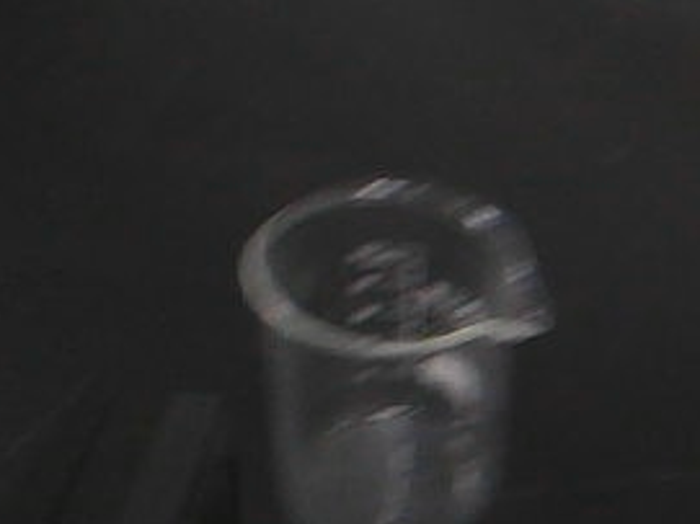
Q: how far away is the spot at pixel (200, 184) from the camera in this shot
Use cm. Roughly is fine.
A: 44
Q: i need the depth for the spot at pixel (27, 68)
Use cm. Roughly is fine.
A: 49
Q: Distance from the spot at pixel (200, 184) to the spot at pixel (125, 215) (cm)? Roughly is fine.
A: 3
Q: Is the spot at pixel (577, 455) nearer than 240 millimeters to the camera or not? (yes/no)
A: no
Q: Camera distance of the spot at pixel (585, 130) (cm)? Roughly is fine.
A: 46
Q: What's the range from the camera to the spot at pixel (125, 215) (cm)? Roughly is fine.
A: 42
